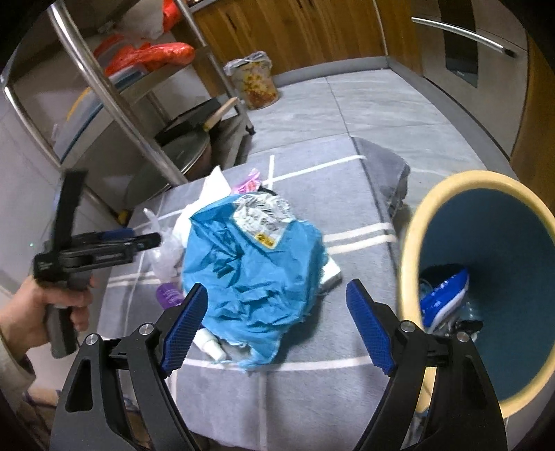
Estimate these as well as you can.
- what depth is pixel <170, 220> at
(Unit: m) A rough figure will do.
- ~0.35 m
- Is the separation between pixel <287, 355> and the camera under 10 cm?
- No
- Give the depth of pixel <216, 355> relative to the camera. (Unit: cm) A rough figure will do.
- ~17 cm
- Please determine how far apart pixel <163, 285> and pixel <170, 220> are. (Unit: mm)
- ~152 mm
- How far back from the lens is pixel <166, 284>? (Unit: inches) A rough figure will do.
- ~9 in
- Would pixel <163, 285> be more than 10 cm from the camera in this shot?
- Yes
